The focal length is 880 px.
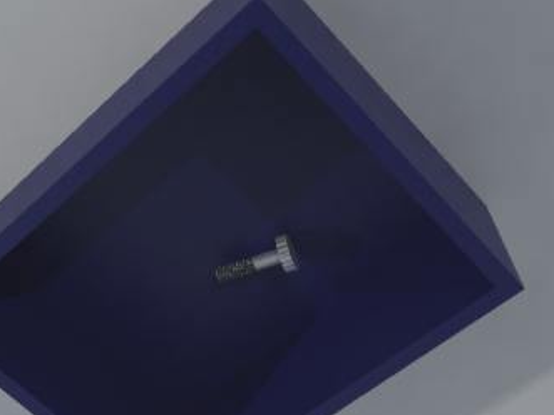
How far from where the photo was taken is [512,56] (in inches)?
8.34

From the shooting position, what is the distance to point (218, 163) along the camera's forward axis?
0.22 meters

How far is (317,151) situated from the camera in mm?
219

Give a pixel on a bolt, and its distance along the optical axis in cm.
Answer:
(263,261), 22.6 cm

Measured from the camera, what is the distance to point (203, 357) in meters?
0.25

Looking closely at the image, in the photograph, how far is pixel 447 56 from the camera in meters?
0.21

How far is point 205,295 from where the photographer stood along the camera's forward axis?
238 millimetres

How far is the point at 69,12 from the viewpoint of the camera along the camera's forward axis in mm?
207

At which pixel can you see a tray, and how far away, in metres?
[196, 203], 0.226 metres

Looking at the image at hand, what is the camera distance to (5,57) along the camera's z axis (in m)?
0.21
